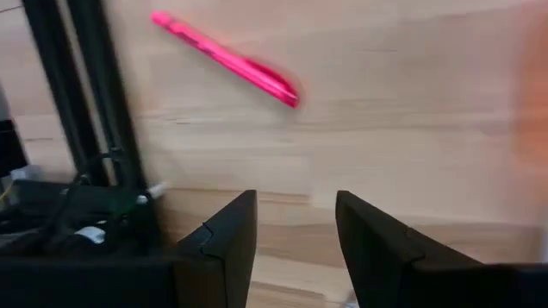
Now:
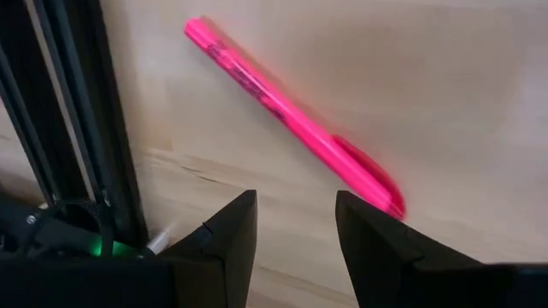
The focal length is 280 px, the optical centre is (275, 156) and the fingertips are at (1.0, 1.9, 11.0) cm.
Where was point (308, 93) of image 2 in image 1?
[227, 38]
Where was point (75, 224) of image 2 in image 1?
[97, 185]
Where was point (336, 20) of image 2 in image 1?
out of view
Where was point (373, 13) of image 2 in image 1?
out of view
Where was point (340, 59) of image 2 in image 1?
[237, 11]
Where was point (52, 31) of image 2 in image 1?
[80, 42]
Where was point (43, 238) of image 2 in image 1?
[75, 200]
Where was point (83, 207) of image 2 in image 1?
[100, 163]
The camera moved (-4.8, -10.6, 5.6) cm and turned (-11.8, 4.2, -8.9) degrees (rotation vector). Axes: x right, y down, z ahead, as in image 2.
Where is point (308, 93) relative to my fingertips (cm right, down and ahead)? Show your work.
Same point in image 1: (227, 38)
Lens distortion: small
With the camera's turn undone = (227, 38) rotated by (11.8, -4.2, 8.9) degrees = (225, -49)
Parallax in y = -49 - 93 = -142 px
Pixels from centre = -49 - 156 = -205 px
Depth = (focal length × move down - pixels from centre × move ahead) / parallax = (280 × (-10.6) - (-205) × 5.6) / (-142) = (-2968 - (-1148)) / (-142) = -1820 / (-142) = 12.8 cm
Right of the camera = (x - centre x) × depth / focal length = (308 - 275) × 12.8 / 280 = 1.5 cm
Down from the camera = (y - centre y) × depth / focal length = (93 - 156) × 12.8 / 280 = -2.9 cm
From the fingertips = (right, down, depth) - fingertips = (1.5, -2.9, 12.8) - (1.0, 1.9, 11.0) = (0.5, -4.8, 1.8) cm
If I closed now, would that point be between the fingertips? no
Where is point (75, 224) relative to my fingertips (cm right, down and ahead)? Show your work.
Same point in image 1: (97, 185)
Lens distortion: small
With the camera's turn undone = (97, 185) rotated by (11.8, -4.2, 8.9) degrees = (67, 96)
Parallax in y = 96 - 224 = -128 px
Pixels from centre = 96 - 156 = -60 px
Depth = (focal length × move down - pixels from centre × move ahead) / parallax = (280 × (-10.6) - (-60) × 5.6) / (-128) = (-2968 - (-336)) / (-128) = -2632 / (-128) = 20.6 cm
Right of the camera ≈ -14.9 cm
Down from the camera ≈ 5.0 cm
From the fingertips = (right, down, depth) - fingertips = (-14.9, 5.0, 20.6) - (1.0, 1.9, 11.0) = (-15.9, 3.1, 9.6) cm
If I closed now, would that point be between the fingertips? no
